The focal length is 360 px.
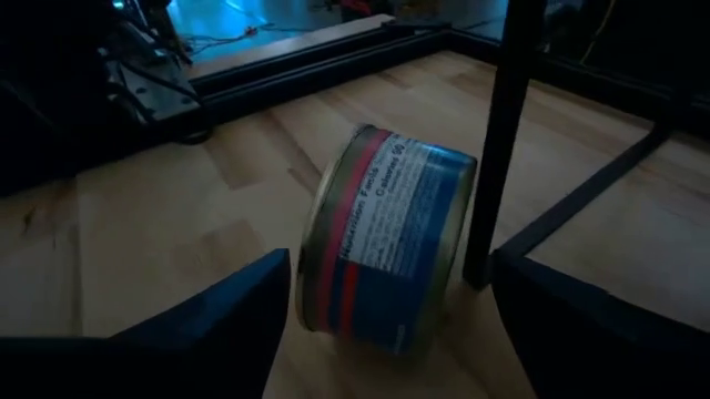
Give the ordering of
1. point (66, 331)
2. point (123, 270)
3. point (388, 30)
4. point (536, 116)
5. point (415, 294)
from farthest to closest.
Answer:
point (388, 30) → point (536, 116) → point (123, 270) → point (66, 331) → point (415, 294)

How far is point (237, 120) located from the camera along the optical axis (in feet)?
1.063

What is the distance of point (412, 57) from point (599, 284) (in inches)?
12.14

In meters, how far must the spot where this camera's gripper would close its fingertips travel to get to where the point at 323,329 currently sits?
0.036

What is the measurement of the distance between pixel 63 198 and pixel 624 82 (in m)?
0.428

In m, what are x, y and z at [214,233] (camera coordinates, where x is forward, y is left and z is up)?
(0.215, 0.085, -0.019)

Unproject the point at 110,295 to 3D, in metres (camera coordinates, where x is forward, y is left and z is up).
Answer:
(0.186, 0.128, -0.049)

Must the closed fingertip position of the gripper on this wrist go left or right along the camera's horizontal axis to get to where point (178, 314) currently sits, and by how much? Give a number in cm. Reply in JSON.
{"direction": "left", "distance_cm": 4.3}

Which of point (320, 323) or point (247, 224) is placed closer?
point (320, 323)

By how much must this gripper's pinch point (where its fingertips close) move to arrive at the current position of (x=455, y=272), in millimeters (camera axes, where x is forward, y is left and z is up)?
(72, -39, -17)

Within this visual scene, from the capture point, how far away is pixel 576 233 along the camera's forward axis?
0.194m

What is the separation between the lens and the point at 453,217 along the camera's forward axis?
110 mm

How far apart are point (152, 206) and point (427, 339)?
0.206 metres

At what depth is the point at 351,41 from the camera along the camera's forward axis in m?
0.406

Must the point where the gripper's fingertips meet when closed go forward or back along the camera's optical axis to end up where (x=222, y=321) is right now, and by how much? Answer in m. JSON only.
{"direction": "back", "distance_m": 0.047}

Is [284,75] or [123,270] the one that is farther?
[284,75]

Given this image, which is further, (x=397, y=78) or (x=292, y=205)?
(x=397, y=78)

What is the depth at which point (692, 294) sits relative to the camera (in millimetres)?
162

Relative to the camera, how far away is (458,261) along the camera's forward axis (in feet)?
0.610

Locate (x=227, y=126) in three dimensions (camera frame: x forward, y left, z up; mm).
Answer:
(316, 113, 66)

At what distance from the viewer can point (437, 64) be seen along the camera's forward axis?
15.14 inches

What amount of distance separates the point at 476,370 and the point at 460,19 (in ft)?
1.367

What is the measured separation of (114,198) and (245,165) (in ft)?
0.300

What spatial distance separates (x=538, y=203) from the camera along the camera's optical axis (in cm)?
21.4

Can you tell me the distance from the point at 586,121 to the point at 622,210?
10.4 centimetres

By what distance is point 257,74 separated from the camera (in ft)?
1.209

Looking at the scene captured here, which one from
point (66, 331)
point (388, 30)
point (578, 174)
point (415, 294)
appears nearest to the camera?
point (415, 294)
